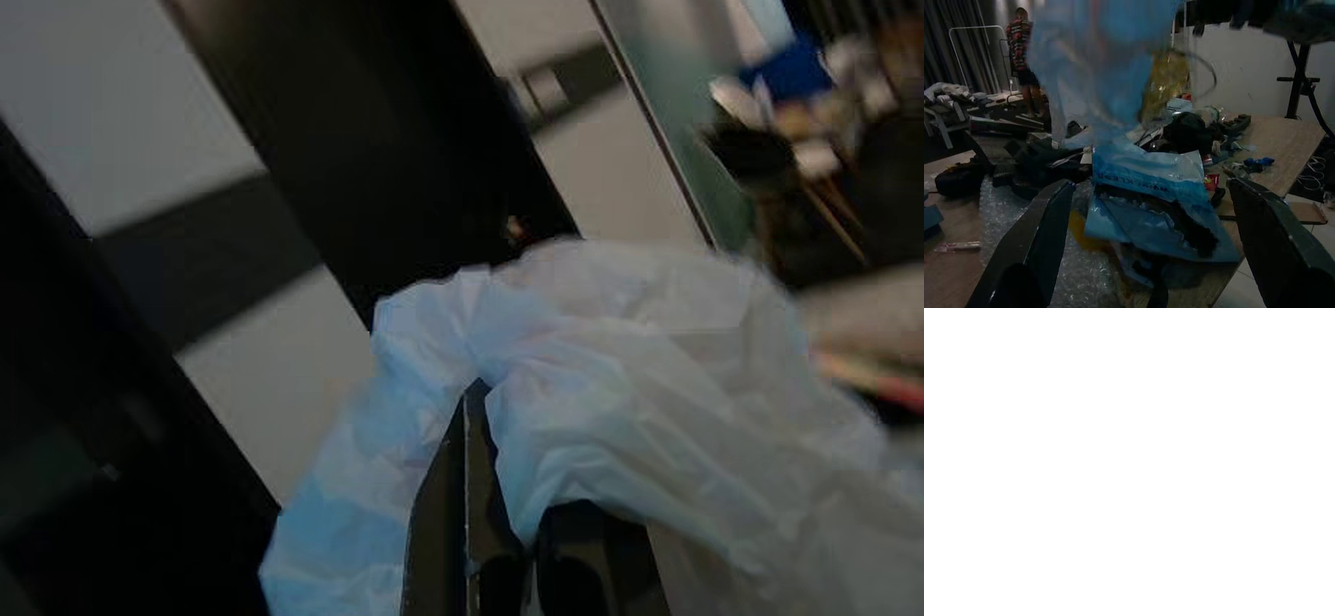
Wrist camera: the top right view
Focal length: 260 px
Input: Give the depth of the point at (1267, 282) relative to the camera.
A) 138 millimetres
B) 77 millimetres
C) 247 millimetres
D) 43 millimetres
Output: B
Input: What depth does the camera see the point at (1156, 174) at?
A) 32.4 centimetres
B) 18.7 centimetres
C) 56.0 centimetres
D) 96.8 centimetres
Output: A
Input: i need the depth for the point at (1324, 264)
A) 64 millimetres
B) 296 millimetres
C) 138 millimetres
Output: A
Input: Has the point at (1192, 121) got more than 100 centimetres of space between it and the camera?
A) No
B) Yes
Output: A
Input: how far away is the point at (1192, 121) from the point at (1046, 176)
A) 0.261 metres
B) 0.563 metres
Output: A
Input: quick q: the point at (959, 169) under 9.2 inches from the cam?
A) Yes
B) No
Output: B
